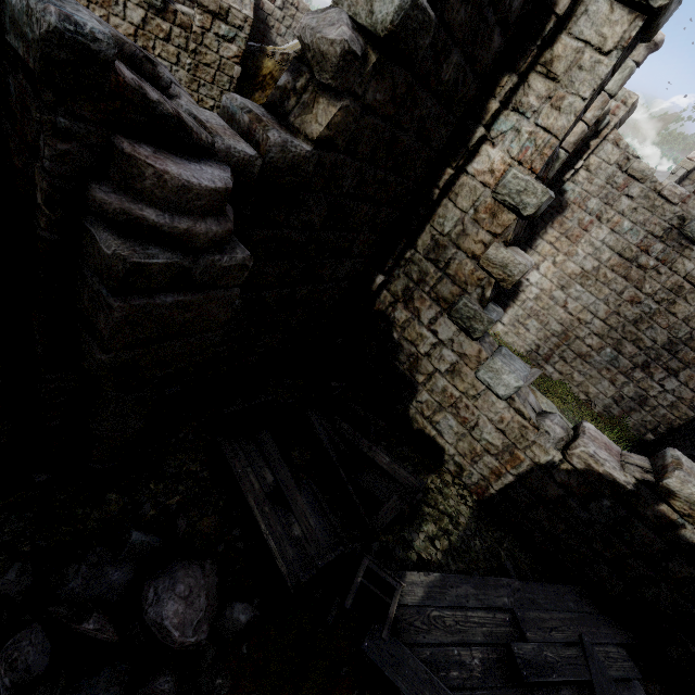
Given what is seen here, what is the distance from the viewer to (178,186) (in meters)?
2.05

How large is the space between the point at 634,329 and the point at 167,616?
48.9 ft

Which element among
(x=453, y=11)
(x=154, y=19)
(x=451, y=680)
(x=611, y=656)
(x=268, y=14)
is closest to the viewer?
(x=453, y=11)

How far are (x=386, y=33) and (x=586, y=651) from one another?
7861 millimetres

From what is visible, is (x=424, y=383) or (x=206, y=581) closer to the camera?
(x=206, y=581)

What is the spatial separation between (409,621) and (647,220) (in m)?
13.6

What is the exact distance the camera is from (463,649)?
4.25 m

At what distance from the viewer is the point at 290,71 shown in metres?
3.33

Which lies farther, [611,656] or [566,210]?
[566,210]

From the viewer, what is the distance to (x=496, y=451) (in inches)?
246

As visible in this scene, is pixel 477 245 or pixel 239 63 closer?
pixel 477 245

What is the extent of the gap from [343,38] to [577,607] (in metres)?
8.11

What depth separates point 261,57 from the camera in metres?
9.89

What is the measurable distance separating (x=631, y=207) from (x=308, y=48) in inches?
508

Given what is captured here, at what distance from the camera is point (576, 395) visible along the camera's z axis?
529 inches

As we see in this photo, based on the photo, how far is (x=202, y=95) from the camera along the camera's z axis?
32.8ft

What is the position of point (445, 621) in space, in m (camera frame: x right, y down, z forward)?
(1.25, 3.49, 4.42)

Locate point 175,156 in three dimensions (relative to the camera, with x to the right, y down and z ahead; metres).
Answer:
(-1.06, -1.17, 2.14)

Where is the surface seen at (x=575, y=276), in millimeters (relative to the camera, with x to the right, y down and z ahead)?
(8276, -2587, 12641)

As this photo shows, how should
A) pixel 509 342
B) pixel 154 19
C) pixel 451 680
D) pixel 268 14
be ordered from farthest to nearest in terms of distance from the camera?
pixel 268 14 → pixel 509 342 → pixel 154 19 → pixel 451 680

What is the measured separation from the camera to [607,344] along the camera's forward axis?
1257 centimetres

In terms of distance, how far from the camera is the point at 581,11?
439 cm

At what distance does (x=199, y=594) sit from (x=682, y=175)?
980 inches
